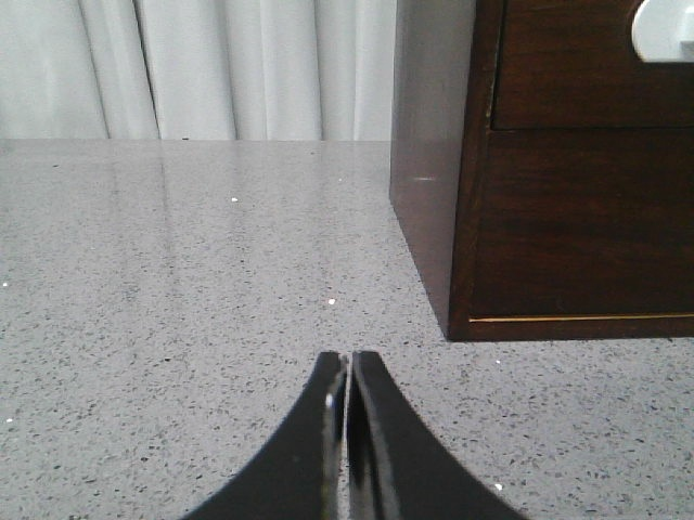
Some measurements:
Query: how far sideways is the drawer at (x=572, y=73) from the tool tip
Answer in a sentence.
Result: To line the gripper up with the drawer at (x=572, y=73), it needs to move 4.1 inches right.
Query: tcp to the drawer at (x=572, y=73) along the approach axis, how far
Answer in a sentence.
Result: Along the tool axis, the drawer at (x=572, y=73) sits beyond the tool tip by 6.1 inches.
